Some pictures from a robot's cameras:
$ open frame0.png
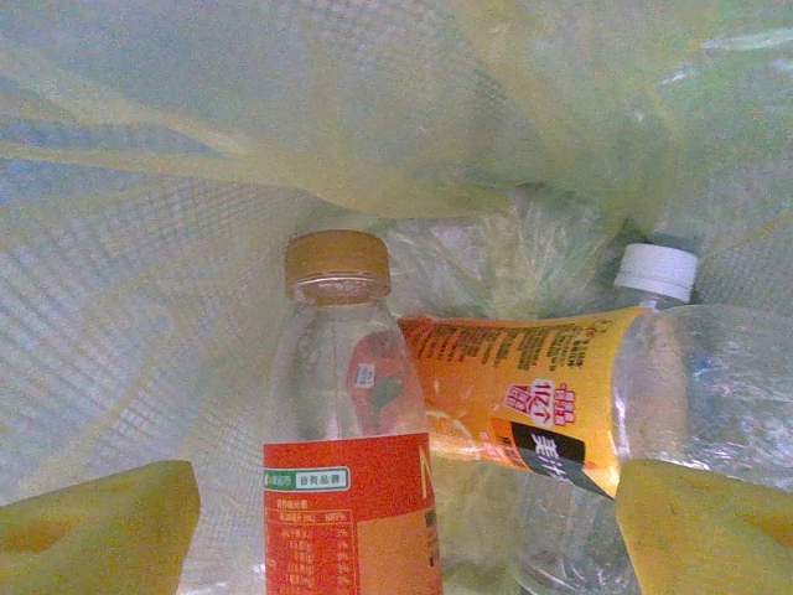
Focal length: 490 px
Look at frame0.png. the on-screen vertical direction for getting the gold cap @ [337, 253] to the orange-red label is down
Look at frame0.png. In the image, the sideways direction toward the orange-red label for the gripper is left.
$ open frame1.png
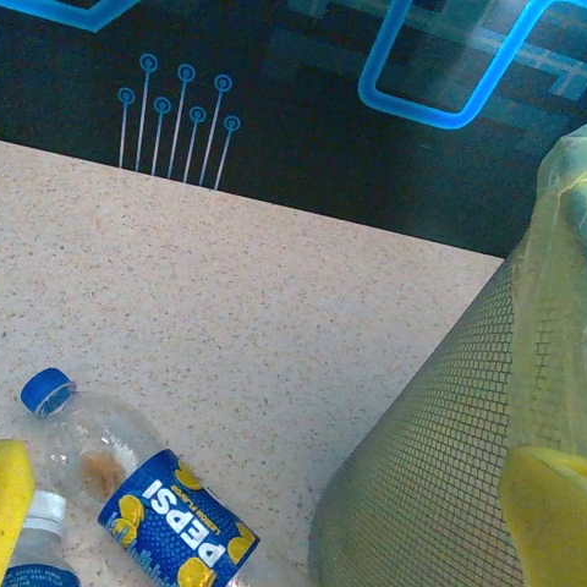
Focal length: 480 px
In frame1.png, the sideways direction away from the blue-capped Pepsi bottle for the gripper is right.
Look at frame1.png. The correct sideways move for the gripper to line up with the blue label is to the left.
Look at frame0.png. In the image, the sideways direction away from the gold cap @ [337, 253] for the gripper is right.
